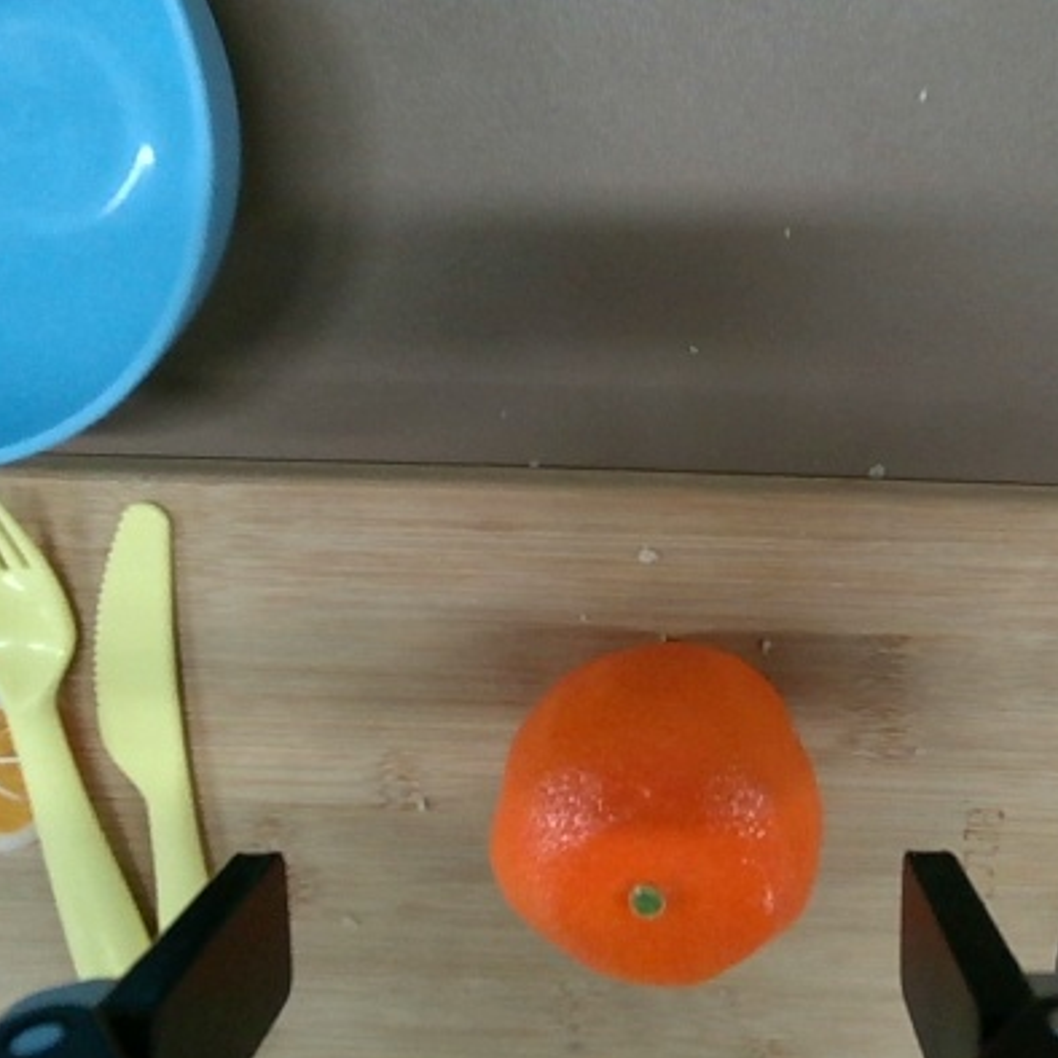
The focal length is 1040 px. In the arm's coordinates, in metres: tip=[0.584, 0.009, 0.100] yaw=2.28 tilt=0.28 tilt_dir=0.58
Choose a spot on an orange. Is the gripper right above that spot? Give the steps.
Orange: pixel (659, 820)
Spot straight below the gripper: (634, 600)
Gap right in the image ~ 0.008 m
Gap up in the image ~ -0.017 m
Image right, in the arm's axes = (cos(yaw), sin(yaw)) = (cos(2.28), sin(2.28)) = (-0.651, 0.759)
Image up, in the arm's axes = (-sin(yaw), cos(yaw)) = (-0.759, -0.651)
Move = gap right * image right + gap up * image up = 0.008 * (-0.651, 0.759) + (-0.017) * (-0.759, -0.651) = (0.008, 0.017) m
Target = tip + move = (0.584, 0.009) + (0.008, 0.017) = (0.592, 0.026) m
Distance to move = sqrt(0.008**2 + 0.017**2) = 0.019 m
Lined up (within 0.02 m)? 0.019 < 0.02, so yes
